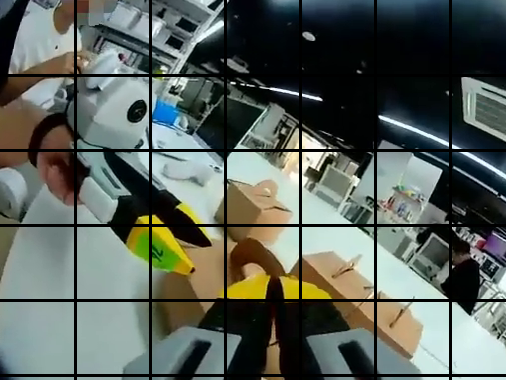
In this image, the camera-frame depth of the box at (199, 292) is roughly 134 mm.
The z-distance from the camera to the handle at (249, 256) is 158 mm.
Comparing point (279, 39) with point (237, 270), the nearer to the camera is point (237, 270).
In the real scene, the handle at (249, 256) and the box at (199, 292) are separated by 49 mm, point to point.
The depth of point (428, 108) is 2220 mm.
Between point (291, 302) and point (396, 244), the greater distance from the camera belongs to point (396, 244).
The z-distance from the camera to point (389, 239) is 2471 mm.
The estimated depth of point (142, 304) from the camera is 166 mm.
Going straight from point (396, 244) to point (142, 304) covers 3117 mm.
